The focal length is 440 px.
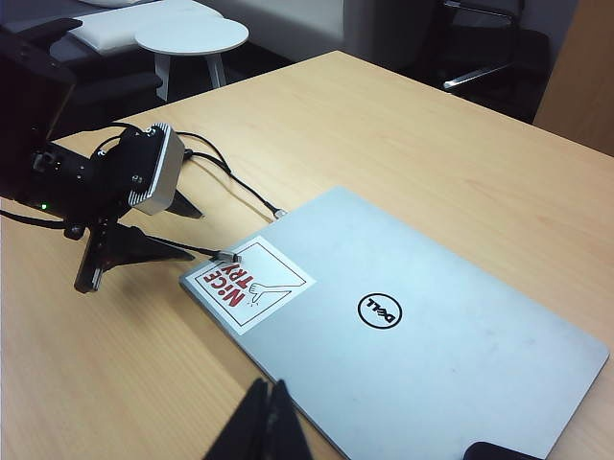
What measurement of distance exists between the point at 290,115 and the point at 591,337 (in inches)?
20.76

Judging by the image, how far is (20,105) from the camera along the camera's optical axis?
0.979 ft

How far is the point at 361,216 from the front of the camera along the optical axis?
49.7cm

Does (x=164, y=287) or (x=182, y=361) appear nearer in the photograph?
(x=182, y=361)

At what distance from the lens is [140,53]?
222.9cm

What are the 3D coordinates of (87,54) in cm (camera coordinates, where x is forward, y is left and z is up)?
(205.1, 105.1, 81.7)

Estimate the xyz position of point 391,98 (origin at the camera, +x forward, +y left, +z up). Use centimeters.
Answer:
(78.7, -14.3, 23.5)

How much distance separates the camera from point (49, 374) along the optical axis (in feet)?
1.20

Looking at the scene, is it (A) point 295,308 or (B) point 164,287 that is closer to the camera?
(A) point 295,308

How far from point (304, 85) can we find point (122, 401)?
0.64 metres

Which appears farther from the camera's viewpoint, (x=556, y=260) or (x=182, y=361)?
(x=556, y=260)

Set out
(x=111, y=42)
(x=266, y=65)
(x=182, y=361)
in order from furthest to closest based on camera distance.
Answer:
(x=266, y=65) → (x=111, y=42) → (x=182, y=361)

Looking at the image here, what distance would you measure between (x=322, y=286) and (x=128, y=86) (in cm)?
100.3

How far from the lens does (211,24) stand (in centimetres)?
219.4

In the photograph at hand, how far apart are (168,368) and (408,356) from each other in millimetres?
202

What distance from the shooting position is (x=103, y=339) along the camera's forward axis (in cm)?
39.2

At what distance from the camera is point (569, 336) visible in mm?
380

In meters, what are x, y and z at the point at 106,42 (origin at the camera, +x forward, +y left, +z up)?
(2.079, 0.979, 0.883)

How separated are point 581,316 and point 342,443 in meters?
0.27

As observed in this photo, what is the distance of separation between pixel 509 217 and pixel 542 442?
29.1 centimetres

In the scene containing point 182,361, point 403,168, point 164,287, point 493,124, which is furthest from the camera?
point 493,124

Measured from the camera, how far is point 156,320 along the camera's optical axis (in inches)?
16.10

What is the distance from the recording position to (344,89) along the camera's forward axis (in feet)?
2.66
